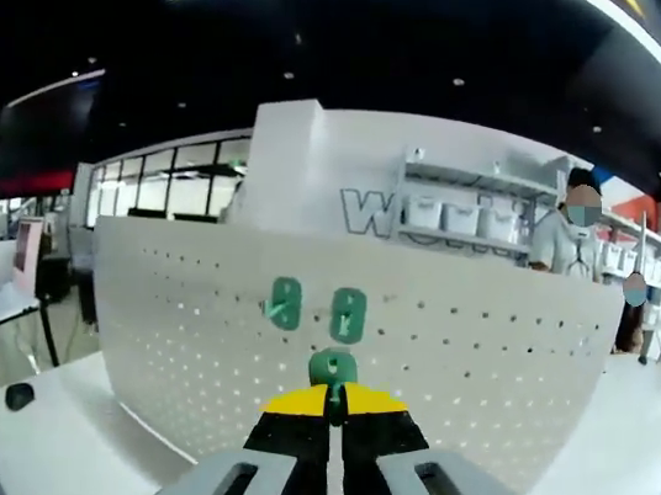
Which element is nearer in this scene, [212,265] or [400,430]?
[400,430]

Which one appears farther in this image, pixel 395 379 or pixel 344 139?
pixel 344 139

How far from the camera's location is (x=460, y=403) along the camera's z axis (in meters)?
0.170

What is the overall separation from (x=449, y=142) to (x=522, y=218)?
1124 mm

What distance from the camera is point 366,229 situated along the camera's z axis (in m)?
2.668

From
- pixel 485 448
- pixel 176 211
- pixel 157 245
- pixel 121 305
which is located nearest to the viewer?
pixel 485 448

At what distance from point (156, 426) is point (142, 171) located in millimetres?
5548

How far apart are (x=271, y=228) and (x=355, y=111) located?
1606 millimetres

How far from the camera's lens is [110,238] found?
0.293m

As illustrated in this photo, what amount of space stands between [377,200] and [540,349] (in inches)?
100.99

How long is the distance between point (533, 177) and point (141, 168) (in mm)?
6453

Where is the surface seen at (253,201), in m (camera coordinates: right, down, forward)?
(-0.823, -0.501, 2.692)

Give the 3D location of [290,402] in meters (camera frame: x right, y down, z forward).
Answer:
(-0.015, 0.058, 0.085)

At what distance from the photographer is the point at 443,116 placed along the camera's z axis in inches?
92.60

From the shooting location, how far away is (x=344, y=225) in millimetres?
2725

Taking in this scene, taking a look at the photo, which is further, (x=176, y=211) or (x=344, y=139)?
(x=176, y=211)

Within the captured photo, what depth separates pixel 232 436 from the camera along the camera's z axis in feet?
0.775

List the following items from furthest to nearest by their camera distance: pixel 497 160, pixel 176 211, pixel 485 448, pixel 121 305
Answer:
pixel 176 211 → pixel 497 160 → pixel 121 305 → pixel 485 448

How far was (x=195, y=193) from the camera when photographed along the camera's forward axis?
3.790 meters

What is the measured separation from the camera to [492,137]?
88.87 inches

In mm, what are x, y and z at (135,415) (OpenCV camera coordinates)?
(-375, 309, 311)

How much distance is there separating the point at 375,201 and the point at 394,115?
1.013 metres

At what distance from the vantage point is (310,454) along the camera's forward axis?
0.175ft
